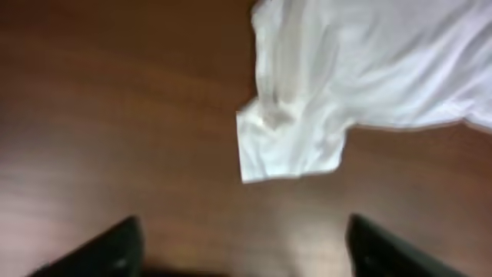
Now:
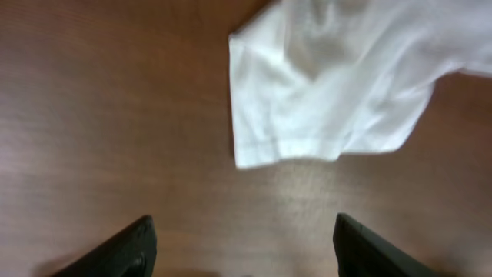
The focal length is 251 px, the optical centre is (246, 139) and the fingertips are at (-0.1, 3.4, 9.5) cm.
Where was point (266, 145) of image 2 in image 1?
[258, 168]
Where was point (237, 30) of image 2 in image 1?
[239, 109]
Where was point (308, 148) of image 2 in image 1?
[283, 170]
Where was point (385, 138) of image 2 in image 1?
[325, 162]
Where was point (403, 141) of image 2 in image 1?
[338, 163]
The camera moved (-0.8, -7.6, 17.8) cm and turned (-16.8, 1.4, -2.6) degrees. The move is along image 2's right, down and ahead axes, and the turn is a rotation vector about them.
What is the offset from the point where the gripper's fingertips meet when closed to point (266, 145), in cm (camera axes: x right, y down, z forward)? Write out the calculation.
Match in image 1: (258, 168)
Lens distortion: small
Corrected for the turn = (258, 168) rotated by (16.8, -1.4, 2.6) degrees = (252, 94)
Disparity in y = 94 - 145 = -51 px
Pixels from centre = 94 - 139 = -45 px
Depth = (focal length · move down - pixels from centre · move ahead) / disparity = (251 · (-7.6) - (-45) · 17.8) / (-51) = (-1907.6 - (-801)) / (-51) = -1106.6 / (-51) = 21.7 cm
Right of the camera = (x - centre x) · depth / focal length = (266 - 246) · 21.7 / 251 = 1.7 cm
Down from the camera = (y - centre y) · depth / focal length = (145 - 139) · 21.7 / 251 = 0.5 cm
Offset = (right, down, depth) - fingertips = (1.7, 0.5, 21.7) - (-0.1, 3.4, 9.5) = (1.8, -2.9, 12.2) cm
Between the fingers? no
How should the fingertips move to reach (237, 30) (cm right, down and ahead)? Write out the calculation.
Match in image 1: (239, 109)
Lens distortion: small
Corrected for the turn = (239, 109) rotated by (16.8, -1.4, 2.6) degrees = (235, 29)
Disparity in x = 235 - 237 = -2 px, too small to triangulate
Depth ≈ 18.1 cm
Right of the camera = (x - centre x) · depth / focal length = (237 - 246) · 18.1 / 251 = -0.6 cm
Down from the camera = (y - centre y) · depth / focal length = (30 - 139) · 18.1 / 251 = -7.9 cm
Offset = (right, down, depth) - fingertips = (-0.6, -7.9, 18.1) - (-0.1, 3.4, 9.5) = (-0.5, -11.3, 8.6) cm
Between the fingers? no
